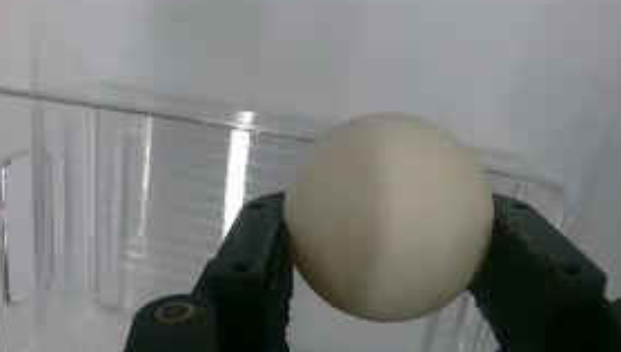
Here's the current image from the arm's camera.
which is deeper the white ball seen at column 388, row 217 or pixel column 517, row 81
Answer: pixel column 517, row 81
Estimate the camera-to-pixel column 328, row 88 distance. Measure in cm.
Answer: about 25.9 centimeters
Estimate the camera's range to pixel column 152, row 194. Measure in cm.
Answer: about 29.8 centimeters
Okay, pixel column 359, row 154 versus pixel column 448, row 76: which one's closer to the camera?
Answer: pixel column 359, row 154
